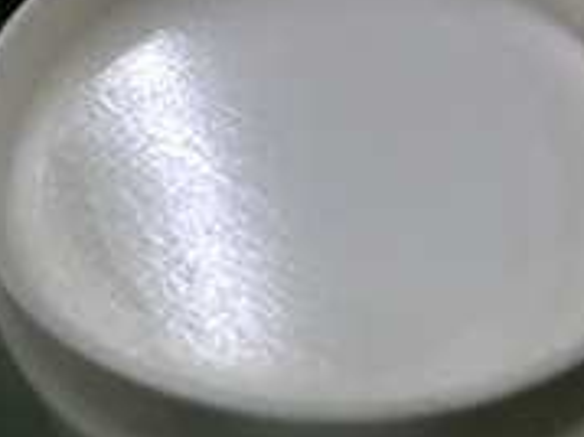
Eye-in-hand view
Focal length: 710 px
Operator: I'd like the distance from the camera to the spot at (x=226, y=246).
Robot: approximately 68 mm
Operator: What's the depth of the spot at (x=536, y=40) in this frame?
Robot: approximately 81 mm
Operator: Let me know the depth of the spot at (x=500, y=53).
Robot: approximately 80 mm
Operator: The spot at (x=484, y=138) is how far from the camera?
Robot: approximately 74 mm
Operator: Between the spot at (x=500, y=53) and the spot at (x=536, y=40), what's the distance?
Robot: approximately 5 mm
Operator: Give me the depth of the spot at (x=265, y=167).
Robot: approximately 72 mm
Operator: If you stretched a string from the spot at (x=484, y=138) straight to the spot at (x=468, y=44), how long would it be?
Robot: approximately 14 mm
Operator: Camera distance of the spot at (x=445, y=158)?
Robot: approximately 73 mm
